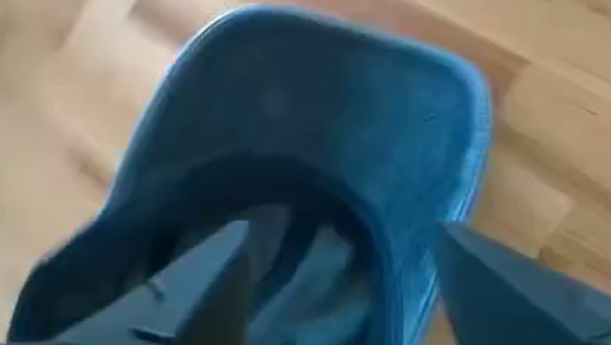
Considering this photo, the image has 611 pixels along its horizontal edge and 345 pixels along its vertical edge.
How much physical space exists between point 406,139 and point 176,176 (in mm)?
114

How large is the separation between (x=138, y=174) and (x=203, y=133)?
0.037 m

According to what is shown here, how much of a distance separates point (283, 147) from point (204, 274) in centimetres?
17.9

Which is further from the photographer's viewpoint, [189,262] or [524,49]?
[524,49]

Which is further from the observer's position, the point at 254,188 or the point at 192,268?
the point at 254,188

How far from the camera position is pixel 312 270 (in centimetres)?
24.2

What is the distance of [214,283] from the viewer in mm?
74

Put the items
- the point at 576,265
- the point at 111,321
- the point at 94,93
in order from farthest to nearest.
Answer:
the point at 94,93, the point at 576,265, the point at 111,321

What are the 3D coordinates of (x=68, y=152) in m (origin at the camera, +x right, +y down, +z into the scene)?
(-0.160, -0.014, 0.330)

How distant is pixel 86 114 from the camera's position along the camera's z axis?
1.074 feet

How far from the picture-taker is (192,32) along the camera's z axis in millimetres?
300

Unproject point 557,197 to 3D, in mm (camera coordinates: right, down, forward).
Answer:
(110, 11, 214)

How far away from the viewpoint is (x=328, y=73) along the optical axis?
24.2cm

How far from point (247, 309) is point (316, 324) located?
0.137 m

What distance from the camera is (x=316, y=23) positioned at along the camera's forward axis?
240mm

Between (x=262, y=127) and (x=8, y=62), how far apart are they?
24.0 centimetres

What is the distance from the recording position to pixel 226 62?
0.790 ft

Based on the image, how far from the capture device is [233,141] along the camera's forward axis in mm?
253

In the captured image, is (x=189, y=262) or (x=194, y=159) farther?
(x=194, y=159)

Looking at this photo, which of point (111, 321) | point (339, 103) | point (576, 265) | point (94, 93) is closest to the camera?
point (111, 321)

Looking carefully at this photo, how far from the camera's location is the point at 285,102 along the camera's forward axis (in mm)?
248

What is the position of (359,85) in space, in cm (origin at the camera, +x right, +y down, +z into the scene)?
(2.6, -4.3, 23.8)

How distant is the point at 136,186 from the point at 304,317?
101mm
